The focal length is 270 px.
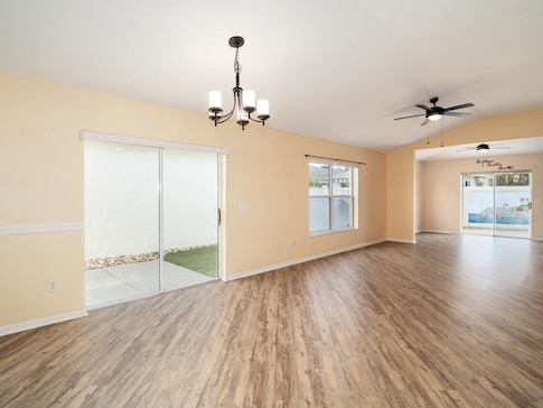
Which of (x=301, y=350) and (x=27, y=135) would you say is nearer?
(x=301, y=350)

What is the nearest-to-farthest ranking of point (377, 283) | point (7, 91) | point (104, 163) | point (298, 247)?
point (7, 91)
point (104, 163)
point (377, 283)
point (298, 247)

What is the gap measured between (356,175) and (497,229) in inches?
251

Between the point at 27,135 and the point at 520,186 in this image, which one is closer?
the point at 27,135

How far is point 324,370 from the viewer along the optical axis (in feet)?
7.17

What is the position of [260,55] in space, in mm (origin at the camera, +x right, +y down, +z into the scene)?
(-108, -1607, 2933)

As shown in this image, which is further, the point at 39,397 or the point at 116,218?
the point at 116,218

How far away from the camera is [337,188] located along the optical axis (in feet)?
22.7

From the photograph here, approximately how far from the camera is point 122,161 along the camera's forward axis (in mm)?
3804

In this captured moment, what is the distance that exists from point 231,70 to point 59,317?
3.38 m

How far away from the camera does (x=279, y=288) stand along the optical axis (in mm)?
4172

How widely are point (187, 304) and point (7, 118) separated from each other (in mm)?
2795

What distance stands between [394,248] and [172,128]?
6.04 meters

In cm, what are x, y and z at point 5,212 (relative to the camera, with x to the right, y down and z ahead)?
(-268, 8, 295)

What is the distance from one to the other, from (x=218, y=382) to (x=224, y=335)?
0.71 meters

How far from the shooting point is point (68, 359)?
98.6 inches

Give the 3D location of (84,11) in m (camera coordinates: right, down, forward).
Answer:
(-1.49, -1.54, 2.25)

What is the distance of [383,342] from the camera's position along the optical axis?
8.43 feet

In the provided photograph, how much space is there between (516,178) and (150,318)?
11128 mm

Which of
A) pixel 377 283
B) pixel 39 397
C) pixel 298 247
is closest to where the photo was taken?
pixel 39 397

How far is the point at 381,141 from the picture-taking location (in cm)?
694

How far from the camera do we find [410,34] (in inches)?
107

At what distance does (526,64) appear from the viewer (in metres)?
3.47
